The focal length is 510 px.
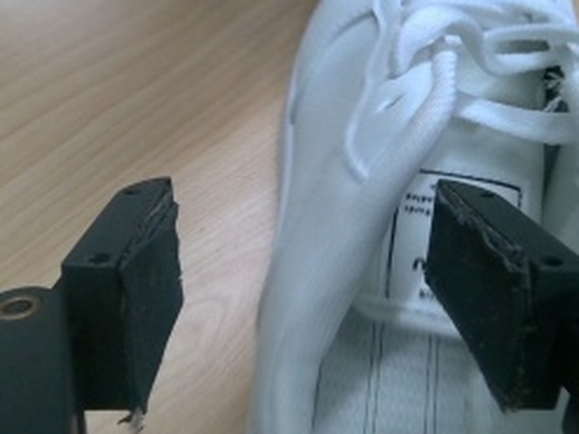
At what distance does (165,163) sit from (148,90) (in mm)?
39

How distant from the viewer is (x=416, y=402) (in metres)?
0.172

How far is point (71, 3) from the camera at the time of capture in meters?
0.248

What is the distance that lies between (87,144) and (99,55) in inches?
1.93

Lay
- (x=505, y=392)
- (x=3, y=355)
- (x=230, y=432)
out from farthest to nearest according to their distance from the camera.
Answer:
1. (x=230, y=432)
2. (x=505, y=392)
3. (x=3, y=355)

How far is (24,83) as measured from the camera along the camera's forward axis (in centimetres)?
22.7

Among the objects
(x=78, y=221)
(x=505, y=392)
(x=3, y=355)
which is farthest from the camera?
(x=78, y=221)

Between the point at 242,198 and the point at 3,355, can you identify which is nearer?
the point at 3,355

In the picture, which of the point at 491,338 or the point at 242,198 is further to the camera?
the point at 242,198

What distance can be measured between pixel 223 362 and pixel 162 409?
0.026 m

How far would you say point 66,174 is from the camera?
20.8 centimetres

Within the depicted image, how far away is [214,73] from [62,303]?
179 millimetres

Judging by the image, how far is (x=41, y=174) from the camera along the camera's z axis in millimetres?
207

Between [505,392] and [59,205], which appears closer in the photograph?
[505,392]

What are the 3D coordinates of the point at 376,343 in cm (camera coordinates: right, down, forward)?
(3.0, 4.4, 17.7)

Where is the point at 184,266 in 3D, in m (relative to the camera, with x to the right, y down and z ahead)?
(-0.041, 0.019, 0.194)

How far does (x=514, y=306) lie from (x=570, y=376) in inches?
0.50

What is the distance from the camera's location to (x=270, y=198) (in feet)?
0.685

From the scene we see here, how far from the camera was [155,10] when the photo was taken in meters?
0.249

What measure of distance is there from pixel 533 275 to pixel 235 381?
125 millimetres

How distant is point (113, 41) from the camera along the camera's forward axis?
23.9cm

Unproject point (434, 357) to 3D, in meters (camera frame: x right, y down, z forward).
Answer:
(0.050, 0.049, 0.176)

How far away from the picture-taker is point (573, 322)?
7.7 cm
